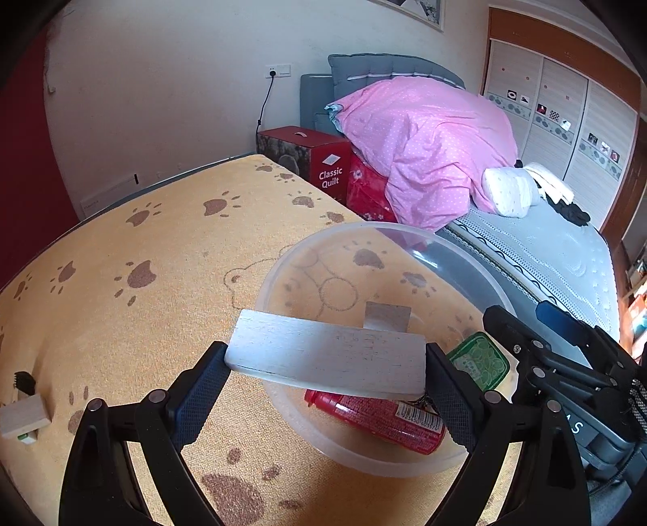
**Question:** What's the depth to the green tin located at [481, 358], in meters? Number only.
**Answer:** 0.141

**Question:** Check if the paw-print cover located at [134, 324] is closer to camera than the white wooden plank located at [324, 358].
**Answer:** nope

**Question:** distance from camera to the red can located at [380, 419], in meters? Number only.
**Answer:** 0.125

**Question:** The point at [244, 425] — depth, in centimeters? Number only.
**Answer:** 14.2

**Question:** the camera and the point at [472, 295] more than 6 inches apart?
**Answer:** yep

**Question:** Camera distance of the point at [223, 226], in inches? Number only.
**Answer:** 11.2

